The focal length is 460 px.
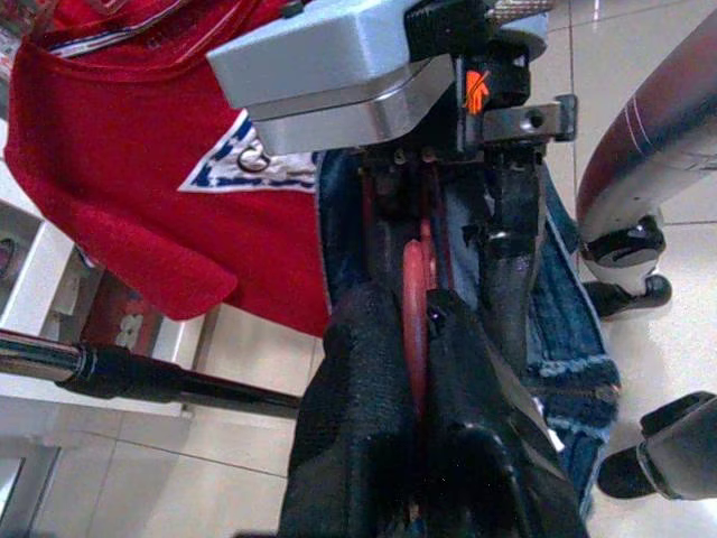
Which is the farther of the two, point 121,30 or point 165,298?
point 165,298

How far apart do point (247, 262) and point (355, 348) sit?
501 mm

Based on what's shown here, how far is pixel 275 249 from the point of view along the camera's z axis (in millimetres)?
550

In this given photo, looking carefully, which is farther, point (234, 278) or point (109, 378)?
point (234, 278)

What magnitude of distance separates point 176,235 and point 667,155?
44.2 centimetres

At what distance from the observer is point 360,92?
90 millimetres

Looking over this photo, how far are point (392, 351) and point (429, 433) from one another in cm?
1.3

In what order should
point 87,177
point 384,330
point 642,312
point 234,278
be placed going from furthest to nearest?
point 642,312
point 234,278
point 87,177
point 384,330

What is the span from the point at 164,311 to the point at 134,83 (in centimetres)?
25.7

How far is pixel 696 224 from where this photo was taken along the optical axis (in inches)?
31.53

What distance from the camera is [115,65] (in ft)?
1.126

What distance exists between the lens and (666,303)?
759mm

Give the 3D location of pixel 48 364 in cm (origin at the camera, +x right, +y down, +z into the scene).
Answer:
(-16.7, 5.0, 24.5)

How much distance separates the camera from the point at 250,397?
0.401 m

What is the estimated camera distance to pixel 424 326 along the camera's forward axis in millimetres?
75

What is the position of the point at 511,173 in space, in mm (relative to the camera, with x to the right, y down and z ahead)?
(45, -30, 140)

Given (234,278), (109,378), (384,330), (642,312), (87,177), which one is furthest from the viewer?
(642,312)

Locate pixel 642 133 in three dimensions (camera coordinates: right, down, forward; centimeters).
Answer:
(21.5, -10.6, 35.4)

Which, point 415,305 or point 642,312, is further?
point 642,312

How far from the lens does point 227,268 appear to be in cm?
54.6

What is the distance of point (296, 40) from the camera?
88mm

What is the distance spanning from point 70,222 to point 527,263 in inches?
15.68

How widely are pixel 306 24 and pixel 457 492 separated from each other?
8.2 centimetres
